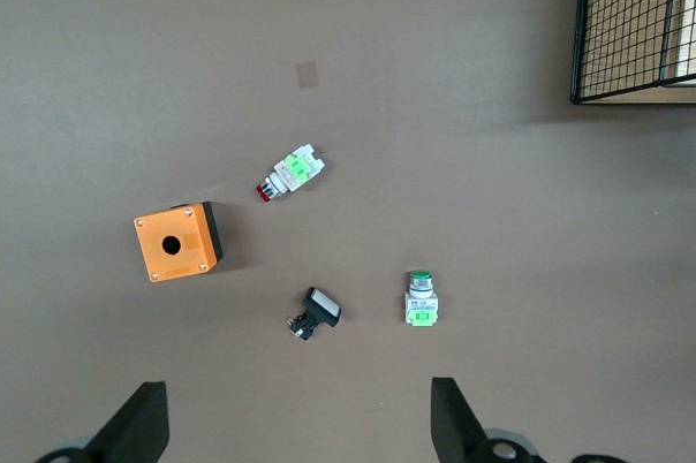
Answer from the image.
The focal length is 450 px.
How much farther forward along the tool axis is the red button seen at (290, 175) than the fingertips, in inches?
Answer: 14.6 inches.
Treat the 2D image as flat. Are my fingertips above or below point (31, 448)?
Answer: Above.
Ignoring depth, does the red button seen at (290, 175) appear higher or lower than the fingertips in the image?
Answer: Higher.
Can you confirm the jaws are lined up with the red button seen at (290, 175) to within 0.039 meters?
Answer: No.
